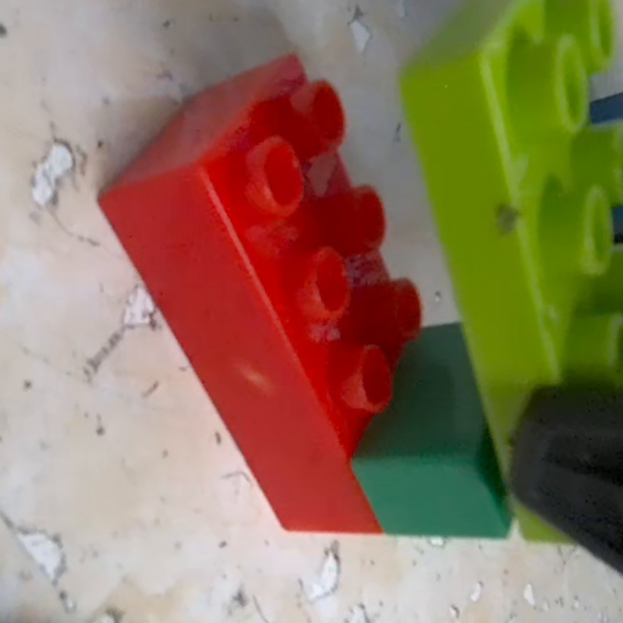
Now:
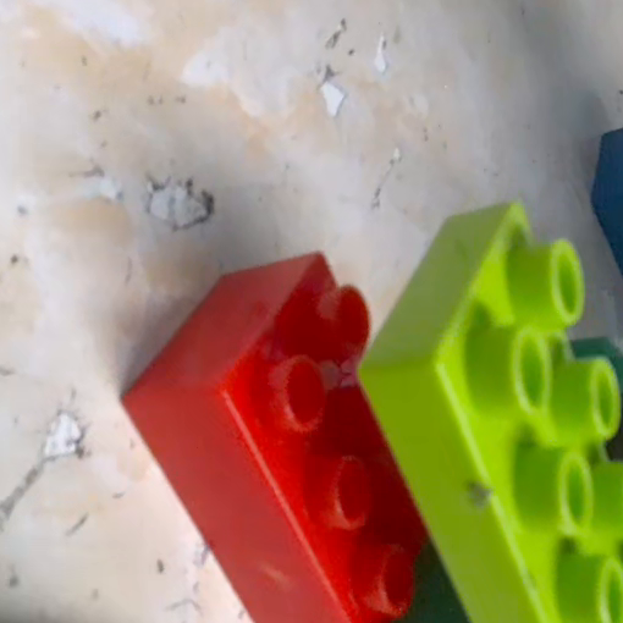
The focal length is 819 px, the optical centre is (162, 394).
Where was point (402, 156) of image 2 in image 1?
hidden
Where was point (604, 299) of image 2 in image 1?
hidden
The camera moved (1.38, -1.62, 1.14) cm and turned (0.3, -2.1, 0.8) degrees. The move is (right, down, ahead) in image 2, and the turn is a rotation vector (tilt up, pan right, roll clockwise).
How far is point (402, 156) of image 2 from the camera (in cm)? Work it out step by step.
In image 1: hidden, so can't triangulate
Depth by eye ≈ 17.5 cm
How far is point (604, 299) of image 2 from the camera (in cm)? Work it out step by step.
In image 1: hidden, so can't triangulate
Depth by eye ≈ 26.0 cm
